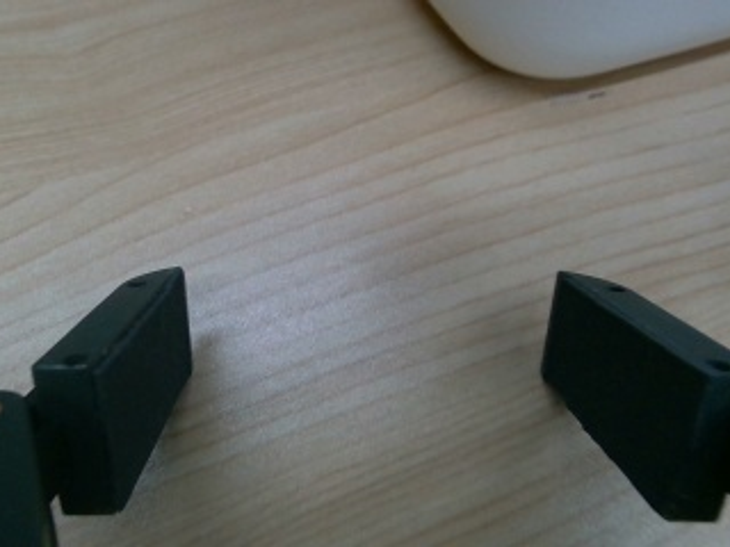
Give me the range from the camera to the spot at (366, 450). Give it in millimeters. 98
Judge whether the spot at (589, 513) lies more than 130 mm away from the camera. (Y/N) N
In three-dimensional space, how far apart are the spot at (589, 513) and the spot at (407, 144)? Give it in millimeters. 94
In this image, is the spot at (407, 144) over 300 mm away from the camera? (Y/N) N
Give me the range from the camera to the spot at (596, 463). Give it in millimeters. 101
